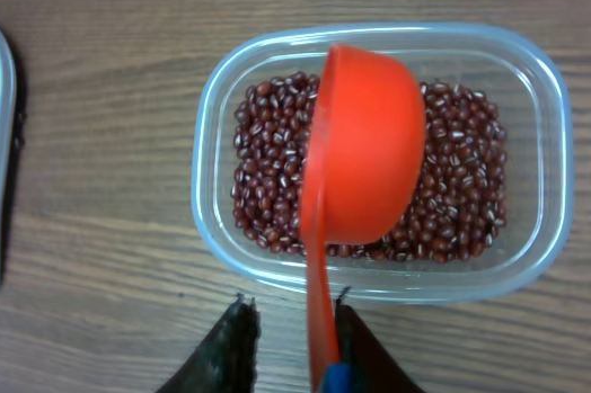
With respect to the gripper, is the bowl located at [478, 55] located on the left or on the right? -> In the photo, the bowl located at [478, 55] is found to the right of the gripper.
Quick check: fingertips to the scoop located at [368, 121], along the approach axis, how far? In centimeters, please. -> In the pointing direction, the distance still to close between the jaws and the scoop located at [368, 121] is 3.2 cm.
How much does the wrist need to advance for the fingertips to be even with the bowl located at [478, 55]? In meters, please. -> For the fingertips to be even with the bowl located at [478, 55], the arm must advance 0.098 m.
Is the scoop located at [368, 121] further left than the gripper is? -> No.
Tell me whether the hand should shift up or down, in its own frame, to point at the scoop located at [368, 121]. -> For pointing at the scoop located at [368, 121], the required vertical shift in the gripper's frame is up.
